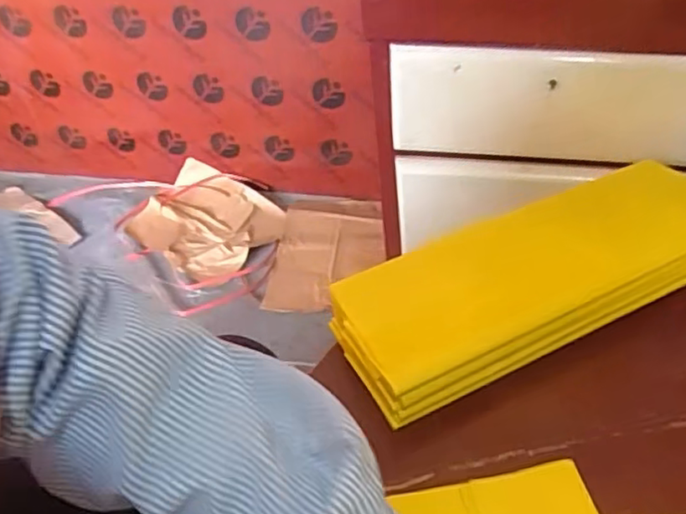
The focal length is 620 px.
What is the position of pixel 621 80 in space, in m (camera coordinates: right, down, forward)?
(0.280, -0.177, 0.615)

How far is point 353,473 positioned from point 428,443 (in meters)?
0.207

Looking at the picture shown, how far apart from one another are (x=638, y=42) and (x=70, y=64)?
1.253m

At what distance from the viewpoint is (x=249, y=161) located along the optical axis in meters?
1.539

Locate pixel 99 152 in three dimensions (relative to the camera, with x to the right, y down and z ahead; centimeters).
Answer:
(-62.3, -26.7, 162.8)

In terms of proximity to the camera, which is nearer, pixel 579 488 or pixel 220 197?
pixel 579 488

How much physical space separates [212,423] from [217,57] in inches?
44.65

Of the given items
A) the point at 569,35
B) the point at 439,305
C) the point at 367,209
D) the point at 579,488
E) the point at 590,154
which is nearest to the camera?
the point at 579,488

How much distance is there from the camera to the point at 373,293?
1.646 feet

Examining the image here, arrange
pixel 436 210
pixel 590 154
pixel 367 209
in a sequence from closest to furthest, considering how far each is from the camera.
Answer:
pixel 590 154 → pixel 436 210 → pixel 367 209

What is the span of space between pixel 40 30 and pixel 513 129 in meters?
1.153

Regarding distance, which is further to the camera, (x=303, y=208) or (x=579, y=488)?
(x=303, y=208)

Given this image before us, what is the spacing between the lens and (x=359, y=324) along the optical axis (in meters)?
0.487

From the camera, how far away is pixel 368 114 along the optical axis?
1334mm

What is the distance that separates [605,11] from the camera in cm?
57.5

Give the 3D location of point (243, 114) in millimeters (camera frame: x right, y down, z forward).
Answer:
(-225, -324, 1427)

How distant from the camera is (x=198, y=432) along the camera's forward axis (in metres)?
0.330

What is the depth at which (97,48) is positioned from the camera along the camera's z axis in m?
1.380

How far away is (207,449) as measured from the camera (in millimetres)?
327

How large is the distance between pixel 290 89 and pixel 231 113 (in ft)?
0.555

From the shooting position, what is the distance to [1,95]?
154.9 cm

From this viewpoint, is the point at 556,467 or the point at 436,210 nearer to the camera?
the point at 556,467

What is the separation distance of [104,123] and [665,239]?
1.387m
